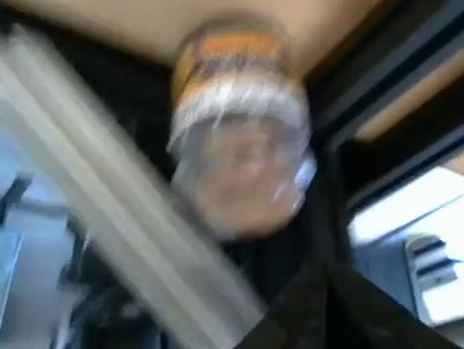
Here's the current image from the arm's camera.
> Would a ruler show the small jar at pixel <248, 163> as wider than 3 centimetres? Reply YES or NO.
YES
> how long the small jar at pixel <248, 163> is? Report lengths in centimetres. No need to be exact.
Best guess, 6 centimetres.
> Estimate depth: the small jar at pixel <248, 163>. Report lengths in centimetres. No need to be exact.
Around 11 centimetres.
